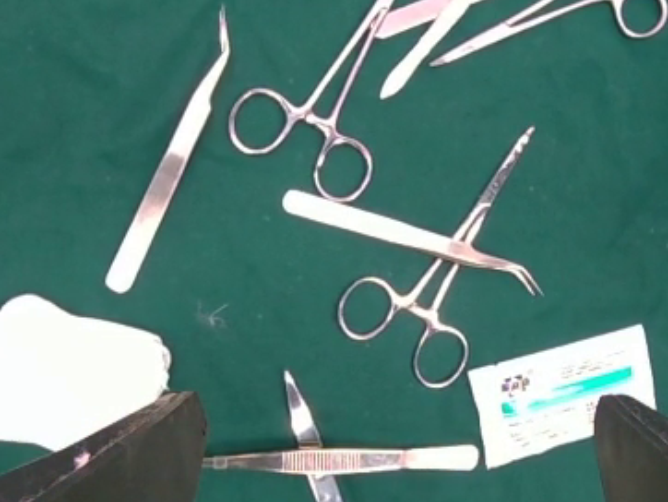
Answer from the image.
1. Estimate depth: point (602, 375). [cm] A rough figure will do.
The camera is 33cm from point (602, 375).
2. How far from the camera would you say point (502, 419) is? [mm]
Point (502, 419) sits about 323mm away.
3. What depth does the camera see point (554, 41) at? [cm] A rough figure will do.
That's 34cm.
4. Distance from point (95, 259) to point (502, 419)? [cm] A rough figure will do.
Estimated: 19cm.
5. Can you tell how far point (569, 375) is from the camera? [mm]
The camera is 331mm from point (569, 375).
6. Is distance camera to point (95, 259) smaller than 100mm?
No.
